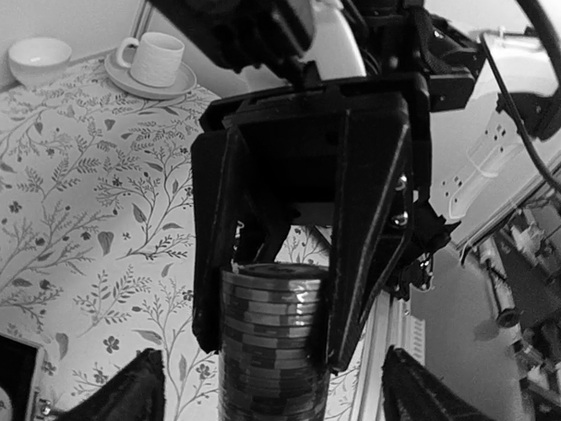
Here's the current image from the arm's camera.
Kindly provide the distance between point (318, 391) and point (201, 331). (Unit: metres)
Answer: ~0.043 meters
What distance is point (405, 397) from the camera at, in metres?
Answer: It's 0.074 meters away.
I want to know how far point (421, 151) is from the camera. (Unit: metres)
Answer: Approximately 0.121 meters.
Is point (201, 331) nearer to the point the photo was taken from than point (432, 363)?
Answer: yes
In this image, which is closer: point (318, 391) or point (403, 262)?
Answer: Pretty sure it's point (318, 391).
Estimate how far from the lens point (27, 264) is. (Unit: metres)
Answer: Approximately 0.252 meters.
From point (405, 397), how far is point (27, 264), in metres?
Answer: 0.350 meters
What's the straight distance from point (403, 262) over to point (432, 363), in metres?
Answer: They're about 0.190 meters apart.
